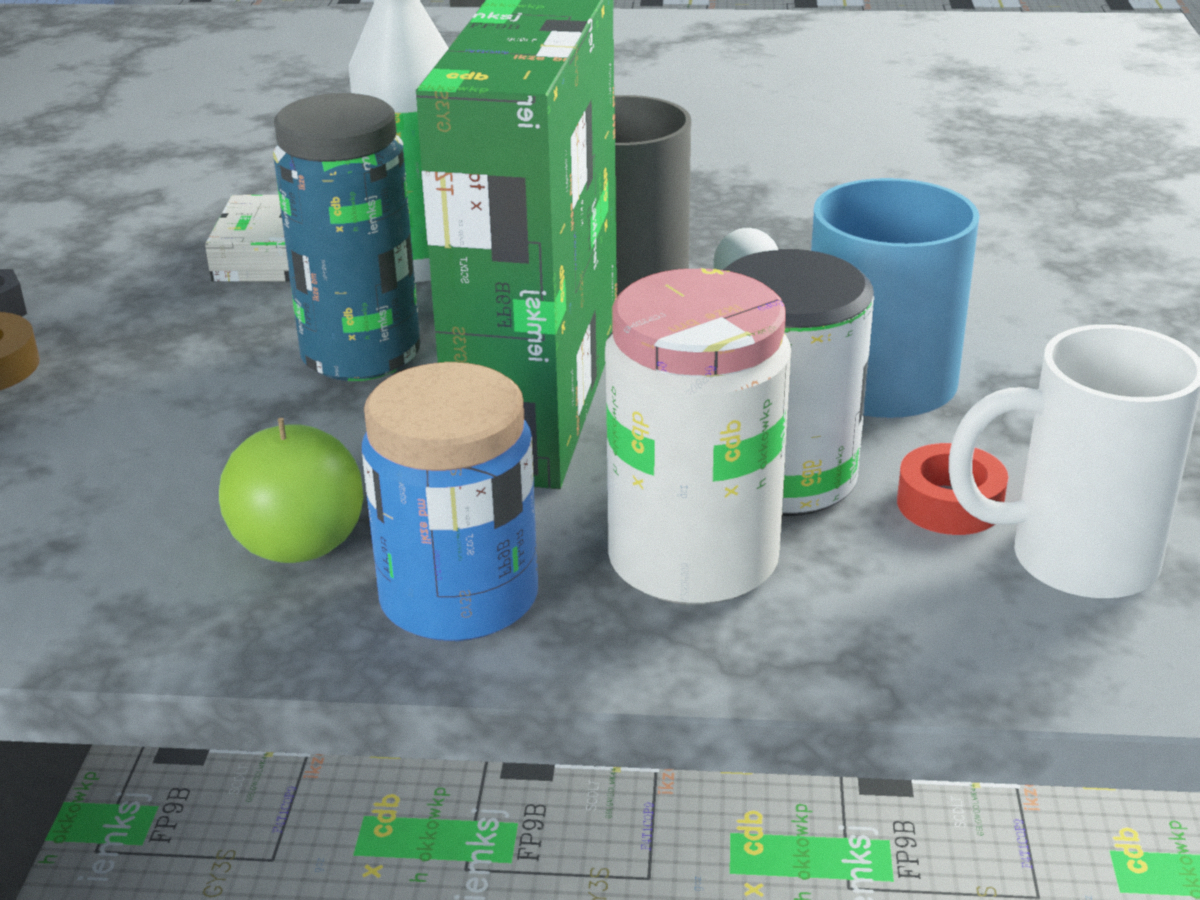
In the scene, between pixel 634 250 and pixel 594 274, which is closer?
pixel 594 274

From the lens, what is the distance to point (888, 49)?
1324mm

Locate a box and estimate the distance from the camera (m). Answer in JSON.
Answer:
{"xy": [525, 207], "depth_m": 0.705}

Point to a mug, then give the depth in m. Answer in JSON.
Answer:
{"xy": [1093, 458], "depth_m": 0.672}

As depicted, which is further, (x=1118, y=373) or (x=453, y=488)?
(x=1118, y=373)

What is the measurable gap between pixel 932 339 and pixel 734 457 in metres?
0.202

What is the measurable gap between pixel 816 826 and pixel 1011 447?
0.977m

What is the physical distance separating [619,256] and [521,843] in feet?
3.017

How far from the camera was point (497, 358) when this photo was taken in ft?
2.462

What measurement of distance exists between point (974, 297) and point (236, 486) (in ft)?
1.537

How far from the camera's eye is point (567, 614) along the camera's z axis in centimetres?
70.4

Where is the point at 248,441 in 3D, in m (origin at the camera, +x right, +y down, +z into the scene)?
(-0.160, -0.004, 0.723)

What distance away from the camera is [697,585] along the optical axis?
2.280 feet

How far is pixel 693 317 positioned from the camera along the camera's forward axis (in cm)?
65.5

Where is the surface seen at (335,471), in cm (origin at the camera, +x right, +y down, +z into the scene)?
(-11.9, 1.0, 71.4)

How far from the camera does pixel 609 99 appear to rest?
82.8cm

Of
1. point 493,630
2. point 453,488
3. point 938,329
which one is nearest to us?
point 453,488

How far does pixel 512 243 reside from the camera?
716 mm

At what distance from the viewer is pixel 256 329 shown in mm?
931
